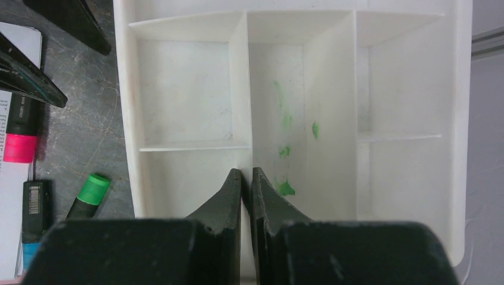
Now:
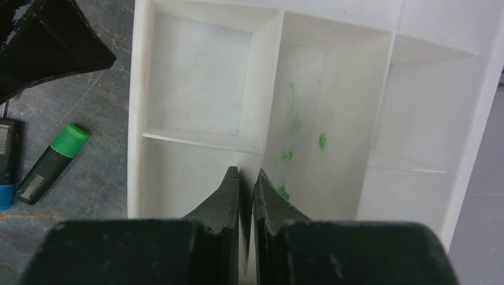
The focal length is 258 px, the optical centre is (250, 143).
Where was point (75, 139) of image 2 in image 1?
[98, 187]
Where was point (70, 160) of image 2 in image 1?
[96, 207]
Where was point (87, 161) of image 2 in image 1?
[112, 205]
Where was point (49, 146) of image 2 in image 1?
[75, 198]
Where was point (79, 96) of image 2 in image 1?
[95, 147]
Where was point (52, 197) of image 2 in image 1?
hidden
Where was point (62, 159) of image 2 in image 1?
[89, 208]
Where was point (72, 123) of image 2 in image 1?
[92, 173]
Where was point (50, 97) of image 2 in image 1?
[69, 153]
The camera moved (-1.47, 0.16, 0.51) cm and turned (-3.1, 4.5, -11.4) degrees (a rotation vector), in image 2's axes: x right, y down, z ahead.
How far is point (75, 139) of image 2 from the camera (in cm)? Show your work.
Same point in image 1: (98, 187)
Lens distortion: small
With the camera's turn undone = (98, 187) rotated by (3.1, -4.5, 11.4) degrees = (66, 140)
Disparity in x = 66 - 75 = -9 px, too small to triangulate
Estimated depth ≈ 29.7 cm
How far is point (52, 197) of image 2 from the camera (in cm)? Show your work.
Same point in image 1: hidden, so can't triangulate
Estimated depth ≈ 31.5 cm
